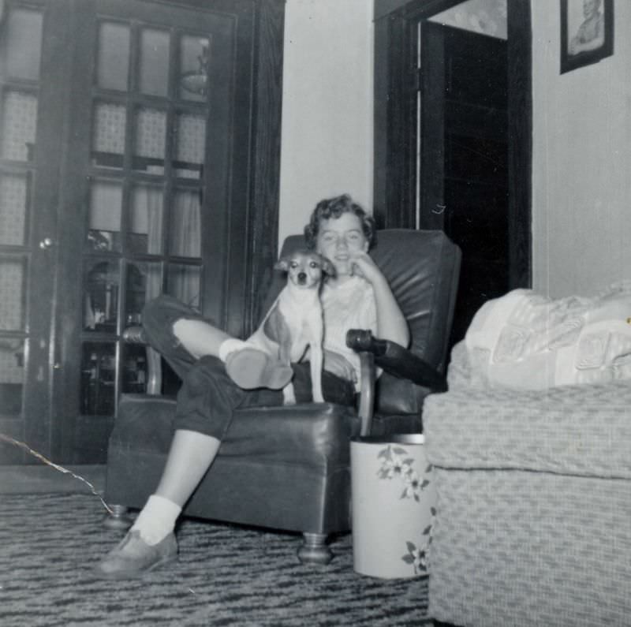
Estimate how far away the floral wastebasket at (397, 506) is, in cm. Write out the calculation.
Opposite edges: (394, 436), (399, 579)
True size ≈ 33.4 cm
Size in the image = √((399 - 394)² + (579 - 436)²) = 143 px
Focal length ≈ 800 px
Depth = focal length · true size / size in the image = 800 · 33.4 / 143 = 186.9 cm
